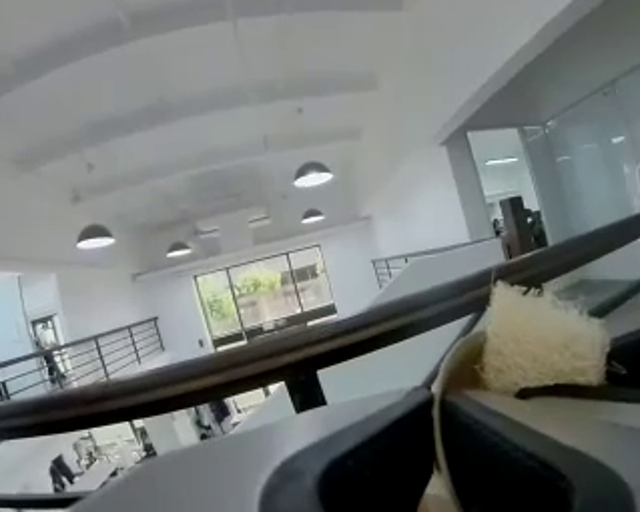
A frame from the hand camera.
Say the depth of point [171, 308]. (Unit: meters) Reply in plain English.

It's roughly 7.84 m from the lens.

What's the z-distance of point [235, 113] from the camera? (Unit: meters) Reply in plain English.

4.60 m.

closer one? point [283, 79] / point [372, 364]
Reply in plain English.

The closer one is point [372, 364].

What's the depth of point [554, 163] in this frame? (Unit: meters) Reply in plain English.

Maybe 3.45 m.

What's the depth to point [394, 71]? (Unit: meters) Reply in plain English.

I'd say 3.61 m.

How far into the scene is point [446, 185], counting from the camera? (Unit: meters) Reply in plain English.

It's about 3.51 m away.

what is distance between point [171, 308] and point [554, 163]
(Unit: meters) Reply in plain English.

8.78 m or so.

